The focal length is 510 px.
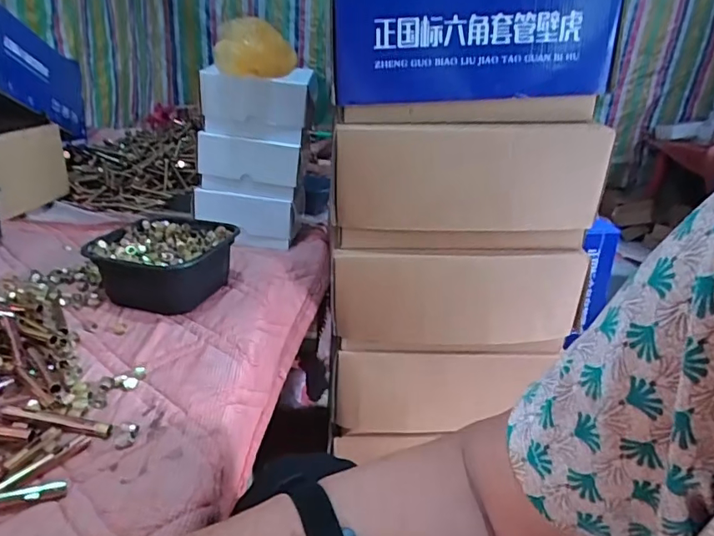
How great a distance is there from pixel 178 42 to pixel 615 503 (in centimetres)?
244.0

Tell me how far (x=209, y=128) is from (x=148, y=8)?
1632 millimetres

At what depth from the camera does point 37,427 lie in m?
0.429

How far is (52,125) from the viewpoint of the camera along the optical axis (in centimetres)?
98.7

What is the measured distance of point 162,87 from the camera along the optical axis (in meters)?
2.237

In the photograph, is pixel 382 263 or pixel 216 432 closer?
pixel 216 432

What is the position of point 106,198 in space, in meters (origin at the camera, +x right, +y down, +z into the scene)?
(-0.528, -0.146, 1.051)

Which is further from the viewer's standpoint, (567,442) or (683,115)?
(683,115)

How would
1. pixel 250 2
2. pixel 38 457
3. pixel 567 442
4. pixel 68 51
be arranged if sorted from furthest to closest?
1. pixel 250 2
2. pixel 68 51
3. pixel 38 457
4. pixel 567 442

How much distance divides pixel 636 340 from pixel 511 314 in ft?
1.832

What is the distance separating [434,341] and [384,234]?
0.192 metres

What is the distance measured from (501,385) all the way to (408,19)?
57.7 centimetres

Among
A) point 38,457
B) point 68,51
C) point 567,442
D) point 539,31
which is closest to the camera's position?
point 567,442

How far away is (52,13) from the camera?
152.2 cm

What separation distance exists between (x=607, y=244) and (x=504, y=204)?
78.3cm

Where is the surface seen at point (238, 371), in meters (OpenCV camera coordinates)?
(-0.129, 0.112, 0.548)

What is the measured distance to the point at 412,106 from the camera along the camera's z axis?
710mm

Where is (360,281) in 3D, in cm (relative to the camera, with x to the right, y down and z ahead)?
(0.5, 2.1, 77.0)

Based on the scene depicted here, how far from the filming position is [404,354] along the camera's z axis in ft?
2.699

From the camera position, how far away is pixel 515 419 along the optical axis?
0.314m

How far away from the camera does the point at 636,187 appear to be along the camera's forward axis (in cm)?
244.0

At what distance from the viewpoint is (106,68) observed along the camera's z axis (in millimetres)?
1819

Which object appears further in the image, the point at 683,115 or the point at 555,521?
the point at 683,115
